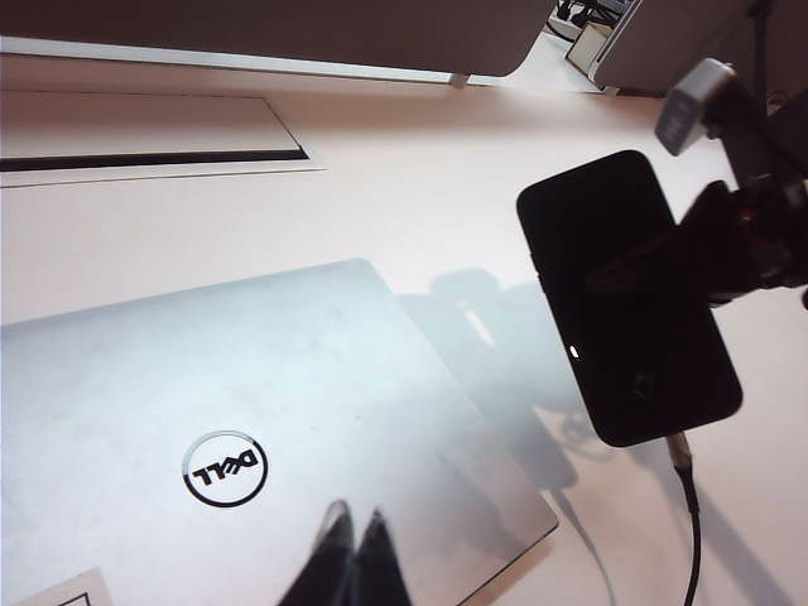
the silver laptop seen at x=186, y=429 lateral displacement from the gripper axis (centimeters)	10.6 left
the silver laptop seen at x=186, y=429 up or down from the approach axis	down
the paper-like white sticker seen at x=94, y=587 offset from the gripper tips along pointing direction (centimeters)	7.9
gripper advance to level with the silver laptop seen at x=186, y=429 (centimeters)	15.6
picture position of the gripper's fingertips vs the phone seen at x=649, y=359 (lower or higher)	lower
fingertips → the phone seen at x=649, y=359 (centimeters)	26.1
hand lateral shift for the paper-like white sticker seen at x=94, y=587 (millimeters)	119 left
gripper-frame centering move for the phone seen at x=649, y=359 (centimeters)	13.6 right, 10.0 down
